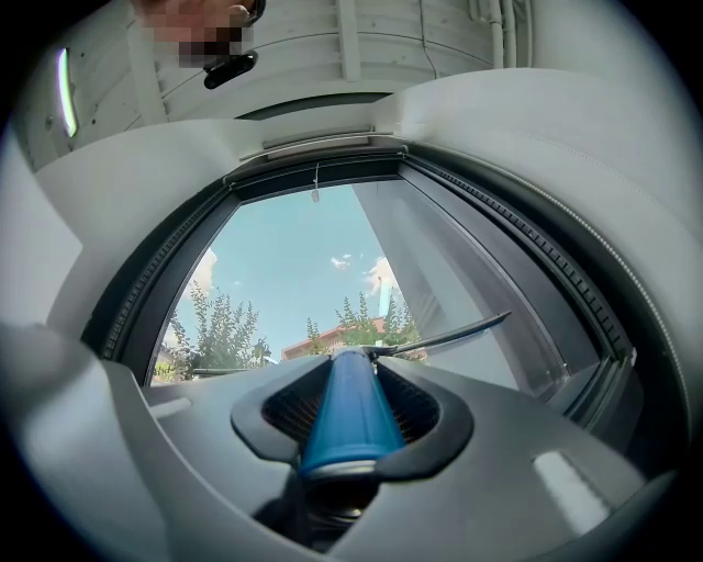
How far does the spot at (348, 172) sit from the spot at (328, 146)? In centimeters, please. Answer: Around 70.2 centimeters.
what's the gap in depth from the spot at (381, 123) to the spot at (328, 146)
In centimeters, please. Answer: It's 21.3 centimeters farther away.
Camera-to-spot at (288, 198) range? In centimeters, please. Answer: Looks like 57.2 centimeters.
